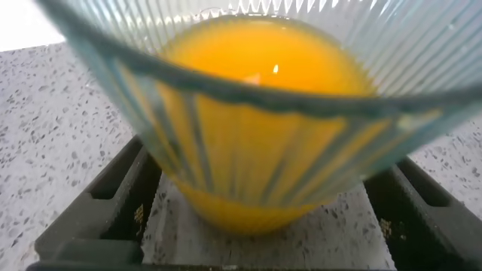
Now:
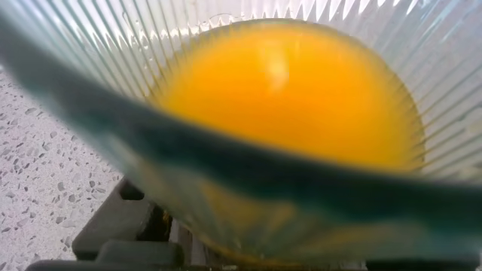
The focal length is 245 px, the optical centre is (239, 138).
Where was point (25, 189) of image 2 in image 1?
[43, 156]
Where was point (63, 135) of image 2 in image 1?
[75, 110]
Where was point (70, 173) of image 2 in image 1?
[82, 144]
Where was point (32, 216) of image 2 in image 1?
[50, 179]
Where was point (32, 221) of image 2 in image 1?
[50, 184]
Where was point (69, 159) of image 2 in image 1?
[81, 131]
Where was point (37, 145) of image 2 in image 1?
[51, 119]
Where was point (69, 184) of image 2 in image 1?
[82, 153]
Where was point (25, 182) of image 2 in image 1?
[42, 151]
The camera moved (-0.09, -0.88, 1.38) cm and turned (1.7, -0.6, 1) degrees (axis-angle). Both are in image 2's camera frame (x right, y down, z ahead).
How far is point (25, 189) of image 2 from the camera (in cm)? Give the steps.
Same point in image 1: (43, 156)
Lens distortion: small
With the camera's turn undone = (43, 156) rotated by (-1.7, 0.6, -1) degrees = (47, 167)
Disparity in x = 47 − 25 = 22 px
Pixels from centre = 47 − 239 = -192 px
Depth = (focal length × move right − pixels from centre × move ahead) / disparity = (245 × (-0.09) − (-192) × 1.38) / 22 = (-22.05 − (-264.96)) / 22 = 242.91 / 22 = 11.0 cm
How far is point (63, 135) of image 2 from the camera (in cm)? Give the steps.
Same point in image 1: (75, 110)
Lens distortion: small
With the camera's turn undone = (75, 110) rotated by (-1.7, 0.6, -1) degrees = (79, 120)
Disparity in x = 79 − 63 = 16 px
Pixels from centre = 79 − 239 = -160 px
Depth = (focal length × move right − pixels from centre × move ahead) / disparity = (245 × (-0.09) − (-160) × 1.38) / 16 = (-22.05 − (-220.8)) / 16 = 198.75 / 16 = 12.4 cm
